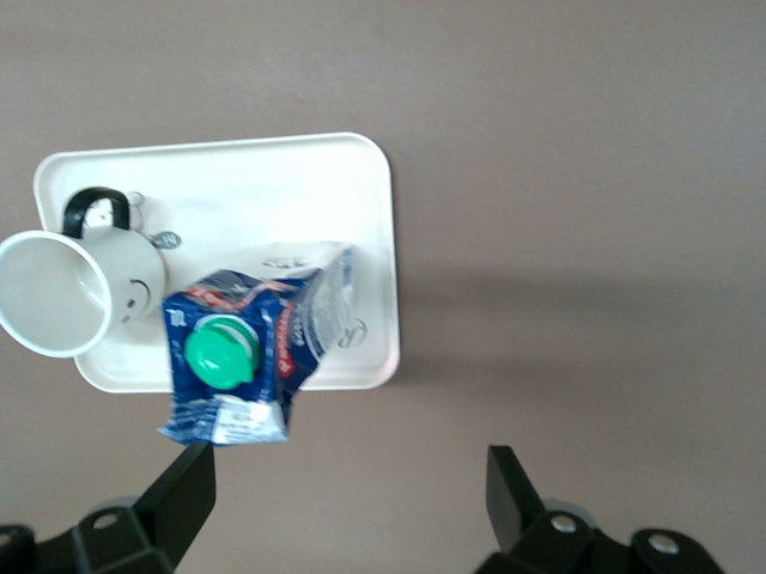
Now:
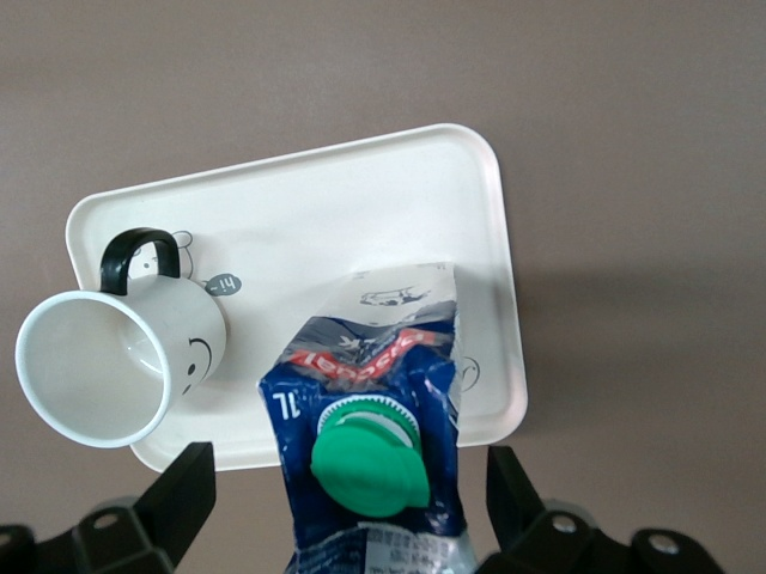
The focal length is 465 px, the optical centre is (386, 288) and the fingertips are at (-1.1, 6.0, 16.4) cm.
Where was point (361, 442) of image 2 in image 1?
[215, 341]
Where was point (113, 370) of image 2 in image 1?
[65, 298]
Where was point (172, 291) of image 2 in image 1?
[122, 240]
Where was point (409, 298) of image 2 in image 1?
[299, 264]
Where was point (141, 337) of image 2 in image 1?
[92, 275]
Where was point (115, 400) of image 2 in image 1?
[65, 322]
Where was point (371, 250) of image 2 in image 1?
[288, 226]
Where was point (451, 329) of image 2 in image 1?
[300, 284]
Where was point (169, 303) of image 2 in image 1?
[118, 249]
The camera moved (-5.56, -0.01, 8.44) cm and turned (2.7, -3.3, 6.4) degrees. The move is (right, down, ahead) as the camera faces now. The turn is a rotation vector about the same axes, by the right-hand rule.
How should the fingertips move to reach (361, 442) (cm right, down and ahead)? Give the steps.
In image 1: (215, 341)
Lens distortion: small
With the camera's turn undone = (215, 341) rotated by (-2.7, 3.3, -6.4) degrees = (252, 379)
Parallax in x = 252 - 361 = -109 px
Pixels from centre = 252 - 386 = -134 px
Depth = (focal length * move right - pixels from centre * move ahead) / parallax = (465 * (-5.56) - (-134) * 8.44) / (-109) = (-2585.4 - (-1130.96)) / (-109) = -1454.44 / (-109) = 13.3 cm
Right of the camera = (x - centre x) * depth / focal length = (361 - 386) * 13.3 / 465 = -0.7 cm
Down from the camera = (y - centre y) * depth / focal length = (442 - 288) * 13.3 / 465 = 4.4 cm
From the fingertips = (right, down, depth) - fingertips = (-0.7, 4.4, 13.3) - (-1.1, 6.0, 16.4) = (0.4, -1.6, -3.1) cm
Between the fingers? no
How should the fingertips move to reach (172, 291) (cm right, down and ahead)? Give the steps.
In image 1: (122, 240)
Lens distortion: small, but there's too little parallax to triangulate reliably
Depth by eye ~ 30.6 cm
Right of the camera = (x - centre x) * depth / focal length = (172 - 386) * 30.6 / 465 = -14.1 cm
Down from the camera = (y - centre y) * depth / focal length = (291 - 288) * 30.6 / 465 = 0.2 cm
From the fingertips = (right, down, depth) - fingertips = (-14.1, 0.2, 30.6) - (-1.1, 6.0, 16.4) = (-13.0, -5.8, 14.2) cm
Between the fingers? no
